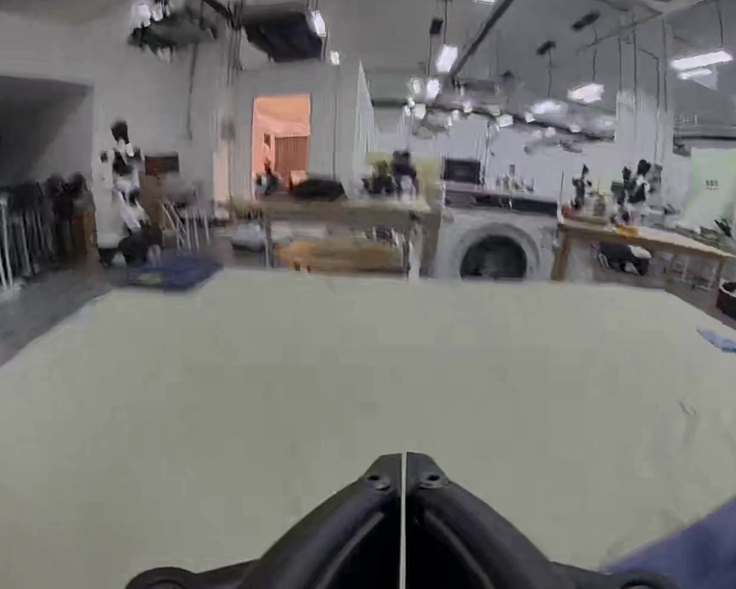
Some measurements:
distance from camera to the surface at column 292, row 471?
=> 328mm
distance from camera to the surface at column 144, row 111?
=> 4172mm
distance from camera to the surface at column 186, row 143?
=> 5194mm
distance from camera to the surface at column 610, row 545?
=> 212mm
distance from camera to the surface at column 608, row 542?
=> 216mm
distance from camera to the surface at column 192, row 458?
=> 329mm
